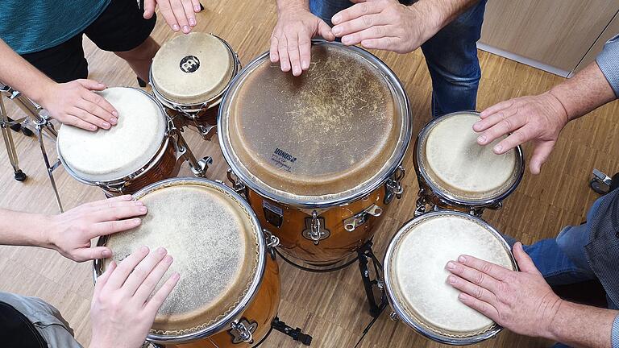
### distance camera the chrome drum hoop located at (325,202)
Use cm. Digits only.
102.7

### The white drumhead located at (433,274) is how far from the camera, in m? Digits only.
1.038

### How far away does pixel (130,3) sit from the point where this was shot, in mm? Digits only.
1402

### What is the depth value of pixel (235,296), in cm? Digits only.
100.0

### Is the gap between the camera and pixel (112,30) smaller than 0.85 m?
no

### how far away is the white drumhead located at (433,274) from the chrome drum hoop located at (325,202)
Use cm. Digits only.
21.6

